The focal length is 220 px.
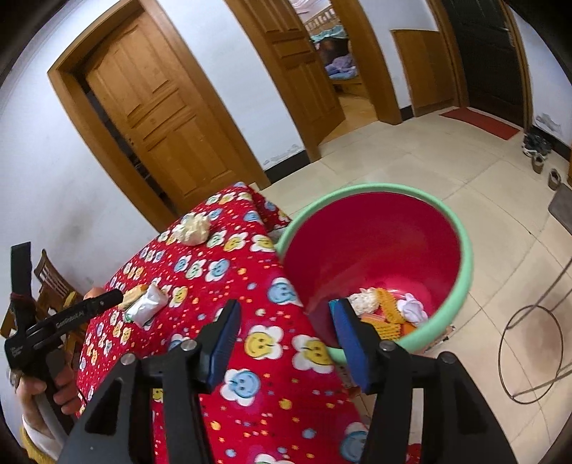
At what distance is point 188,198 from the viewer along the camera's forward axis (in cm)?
181.2

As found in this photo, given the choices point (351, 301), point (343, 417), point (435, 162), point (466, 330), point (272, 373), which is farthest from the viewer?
point (435, 162)

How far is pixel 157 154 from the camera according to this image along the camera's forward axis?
1492mm

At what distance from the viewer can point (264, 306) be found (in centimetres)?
21.1

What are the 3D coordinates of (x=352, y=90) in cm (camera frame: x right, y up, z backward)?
(100.0, 238.9, -258.1)

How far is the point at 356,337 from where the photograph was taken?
0.084 meters

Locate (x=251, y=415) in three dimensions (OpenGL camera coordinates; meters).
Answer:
(-0.029, -0.136, -0.138)

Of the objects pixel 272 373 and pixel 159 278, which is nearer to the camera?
pixel 272 373

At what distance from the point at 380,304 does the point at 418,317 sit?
3.34 inches

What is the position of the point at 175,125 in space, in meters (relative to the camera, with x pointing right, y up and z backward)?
(-0.862, 0.954, -1.356)

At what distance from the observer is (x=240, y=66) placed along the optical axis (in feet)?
3.345

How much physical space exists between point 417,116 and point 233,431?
2342mm

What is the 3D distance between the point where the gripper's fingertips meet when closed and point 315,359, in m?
0.061

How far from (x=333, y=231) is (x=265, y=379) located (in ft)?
0.796

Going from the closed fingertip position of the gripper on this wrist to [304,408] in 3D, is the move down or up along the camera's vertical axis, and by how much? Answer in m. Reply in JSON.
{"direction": "down", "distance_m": 0.080}

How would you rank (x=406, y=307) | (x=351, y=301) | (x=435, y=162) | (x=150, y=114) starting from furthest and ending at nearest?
(x=150, y=114) > (x=435, y=162) > (x=351, y=301) > (x=406, y=307)

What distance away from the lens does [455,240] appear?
183 mm

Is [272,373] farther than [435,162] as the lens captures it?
No

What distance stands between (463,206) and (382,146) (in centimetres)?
83.1

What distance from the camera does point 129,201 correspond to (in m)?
1.338

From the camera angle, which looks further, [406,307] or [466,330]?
[466,330]

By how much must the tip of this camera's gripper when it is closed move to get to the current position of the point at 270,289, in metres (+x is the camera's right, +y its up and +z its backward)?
(-0.018, -0.006, -0.093)

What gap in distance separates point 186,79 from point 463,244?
1768mm

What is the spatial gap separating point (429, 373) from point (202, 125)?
1.786 meters

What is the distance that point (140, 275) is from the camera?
39.0 centimetres

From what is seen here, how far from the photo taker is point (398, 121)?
1.536 m

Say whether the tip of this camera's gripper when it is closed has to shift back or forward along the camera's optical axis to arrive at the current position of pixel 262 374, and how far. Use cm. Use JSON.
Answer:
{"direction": "forward", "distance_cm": 3.2}
